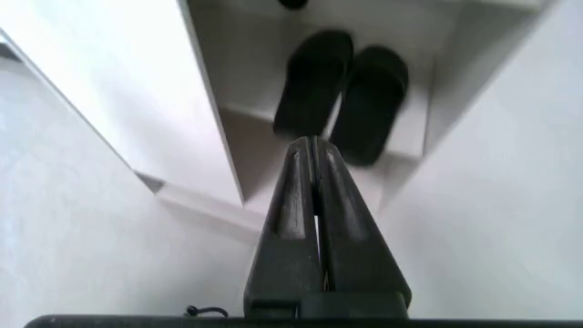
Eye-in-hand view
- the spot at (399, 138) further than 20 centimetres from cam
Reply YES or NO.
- YES.
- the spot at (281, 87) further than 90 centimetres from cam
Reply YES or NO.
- NO.
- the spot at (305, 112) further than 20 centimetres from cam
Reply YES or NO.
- YES.
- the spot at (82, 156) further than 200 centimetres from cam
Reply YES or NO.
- NO.
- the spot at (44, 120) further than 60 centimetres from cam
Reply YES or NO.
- YES.
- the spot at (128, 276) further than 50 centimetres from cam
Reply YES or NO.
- YES.
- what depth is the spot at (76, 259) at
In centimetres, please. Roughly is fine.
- 71 centimetres.
